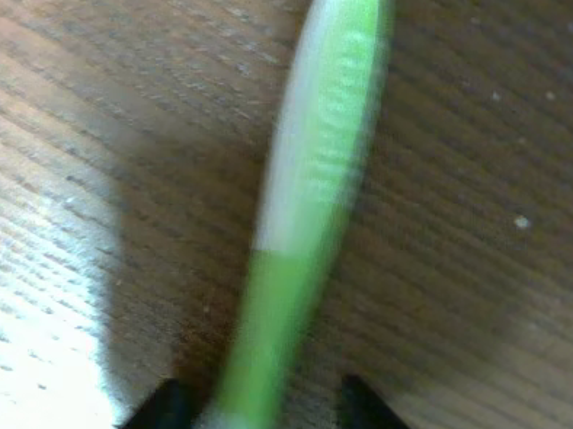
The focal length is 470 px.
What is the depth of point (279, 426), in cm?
9.8
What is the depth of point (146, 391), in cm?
9.6
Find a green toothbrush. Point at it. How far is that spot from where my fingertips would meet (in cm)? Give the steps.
Where the fingertips would meet: pixel (248, 400), depth ≈ 9.5 cm
Green toothbrush: pixel (338, 71), depth ≈ 7.8 cm
Ahead = object depth - fingertip depth = 7.8 - 9.5 = -1.7 cm
Right of the fingertips ≈ 1.5 cm
Down from the fingertips ≈ -6.0 cm
Distance = √(ahead² + right² + down²) = √((-1.7)² + 1.5² + (-6.0)²) = 6.4 cm
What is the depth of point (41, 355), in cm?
9.4
